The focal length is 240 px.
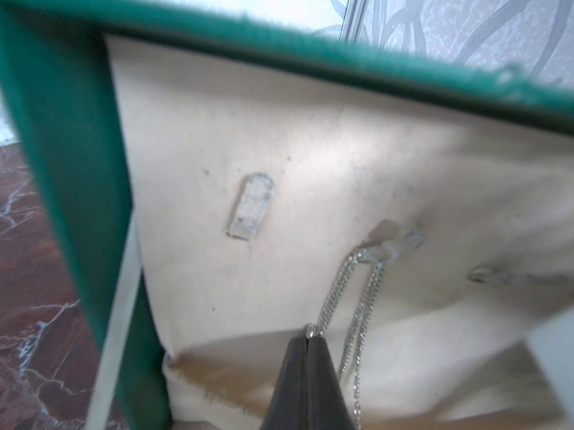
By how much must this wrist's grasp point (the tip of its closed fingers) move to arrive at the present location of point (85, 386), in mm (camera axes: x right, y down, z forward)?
(-144, 59, 82)

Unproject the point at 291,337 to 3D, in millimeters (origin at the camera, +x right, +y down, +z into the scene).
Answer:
(2, 46, 98)

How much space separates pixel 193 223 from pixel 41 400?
7.75 inches

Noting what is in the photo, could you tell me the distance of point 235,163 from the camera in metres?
0.064

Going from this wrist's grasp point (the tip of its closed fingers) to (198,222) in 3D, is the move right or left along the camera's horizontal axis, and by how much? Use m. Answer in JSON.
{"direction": "left", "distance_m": 0.034}

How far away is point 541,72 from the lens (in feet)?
1.179

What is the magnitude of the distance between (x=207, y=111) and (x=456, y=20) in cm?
57.9

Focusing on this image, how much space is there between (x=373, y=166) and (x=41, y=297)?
0.268 m

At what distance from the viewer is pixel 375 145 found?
5.9 centimetres

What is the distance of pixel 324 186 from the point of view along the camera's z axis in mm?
66

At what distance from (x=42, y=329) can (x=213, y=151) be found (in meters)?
0.228

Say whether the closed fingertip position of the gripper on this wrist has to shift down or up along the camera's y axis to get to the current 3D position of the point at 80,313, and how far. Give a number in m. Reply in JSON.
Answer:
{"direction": "down", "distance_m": 0.022}

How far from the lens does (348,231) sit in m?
0.074

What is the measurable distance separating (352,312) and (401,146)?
0.062 m

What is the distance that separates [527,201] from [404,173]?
0.030m

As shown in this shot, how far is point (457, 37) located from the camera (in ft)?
1.392

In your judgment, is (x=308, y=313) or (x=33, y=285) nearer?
(x=308, y=313)

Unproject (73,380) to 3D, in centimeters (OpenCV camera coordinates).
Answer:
(-14.4, 10.6, 17.8)

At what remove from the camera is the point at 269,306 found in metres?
0.091

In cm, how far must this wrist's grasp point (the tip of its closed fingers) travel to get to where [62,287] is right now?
22.2

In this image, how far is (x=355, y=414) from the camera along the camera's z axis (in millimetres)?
115

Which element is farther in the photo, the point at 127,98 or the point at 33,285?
the point at 33,285

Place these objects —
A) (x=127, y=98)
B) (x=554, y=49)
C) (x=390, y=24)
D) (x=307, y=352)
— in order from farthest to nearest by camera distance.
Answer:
(x=390, y=24) → (x=554, y=49) → (x=307, y=352) → (x=127, y=98)

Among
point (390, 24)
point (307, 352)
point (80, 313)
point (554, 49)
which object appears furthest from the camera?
point (390, 24)

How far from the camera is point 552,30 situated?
1.091 ft

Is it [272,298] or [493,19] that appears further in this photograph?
[493,19]

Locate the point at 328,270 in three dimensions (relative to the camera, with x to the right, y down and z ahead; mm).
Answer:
(15, 18, 82)
